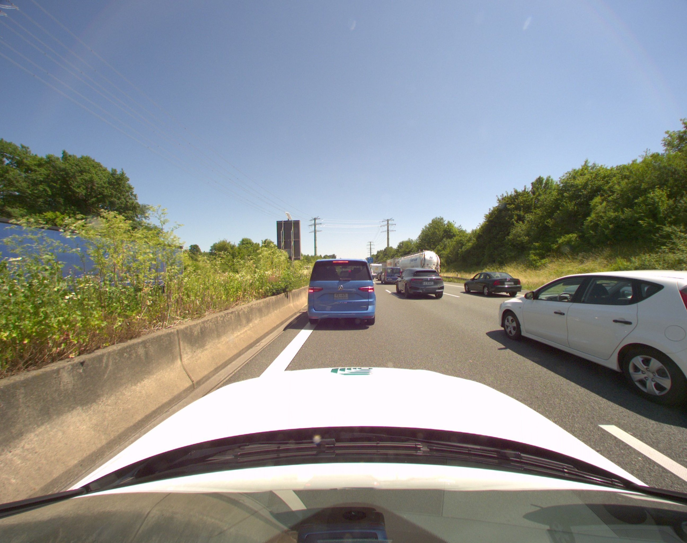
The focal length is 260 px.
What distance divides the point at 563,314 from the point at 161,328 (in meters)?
6.01

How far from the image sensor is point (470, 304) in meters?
11.3

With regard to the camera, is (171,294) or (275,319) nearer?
(171,294)

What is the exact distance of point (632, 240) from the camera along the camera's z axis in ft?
66.7

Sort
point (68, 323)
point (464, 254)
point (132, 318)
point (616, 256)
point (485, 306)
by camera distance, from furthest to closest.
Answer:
point (464, 254) > point (616, 256) > point (485, 306) > point (132, 318) > point (68, 323)

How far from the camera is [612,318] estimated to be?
336 cm

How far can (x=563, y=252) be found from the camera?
2541 centimetres

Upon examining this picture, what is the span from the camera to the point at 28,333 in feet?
6.70

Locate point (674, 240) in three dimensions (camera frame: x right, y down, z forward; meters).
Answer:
(20.08, -1.78, 15.80)

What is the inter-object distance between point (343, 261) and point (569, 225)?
3121 centimetres

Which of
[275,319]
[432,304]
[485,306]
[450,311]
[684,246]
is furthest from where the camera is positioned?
[684,246]

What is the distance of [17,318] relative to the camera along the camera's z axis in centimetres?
210

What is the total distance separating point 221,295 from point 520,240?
37363mm

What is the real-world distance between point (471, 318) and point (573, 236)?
24.9m

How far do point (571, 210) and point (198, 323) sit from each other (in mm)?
35294

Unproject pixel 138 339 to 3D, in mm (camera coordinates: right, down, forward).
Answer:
(-2359, 767, 2887)

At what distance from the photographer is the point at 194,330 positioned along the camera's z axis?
381 centimetres

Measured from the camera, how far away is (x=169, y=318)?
391 cm

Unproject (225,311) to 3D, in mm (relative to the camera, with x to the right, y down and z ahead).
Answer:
(-2343, 774, 4907)

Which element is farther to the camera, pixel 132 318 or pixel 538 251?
pixel 538 251

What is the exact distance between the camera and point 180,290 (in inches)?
166

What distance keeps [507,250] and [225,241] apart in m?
57.9

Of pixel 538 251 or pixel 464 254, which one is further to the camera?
pixel 464 254
